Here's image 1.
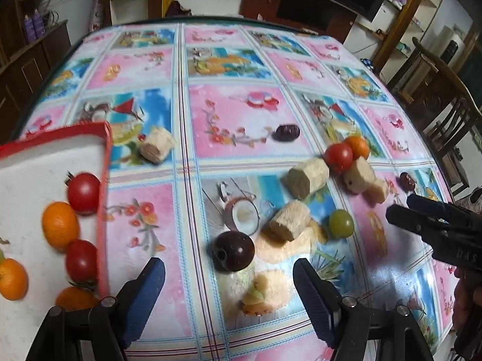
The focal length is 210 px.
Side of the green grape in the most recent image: right.
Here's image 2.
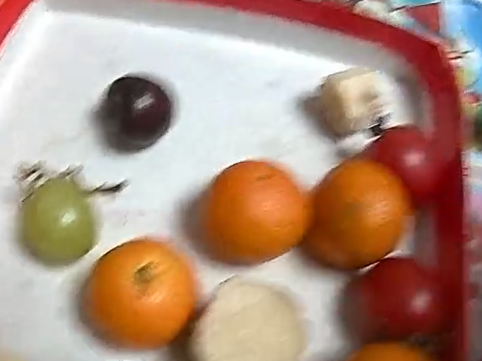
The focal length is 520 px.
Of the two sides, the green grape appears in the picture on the left.
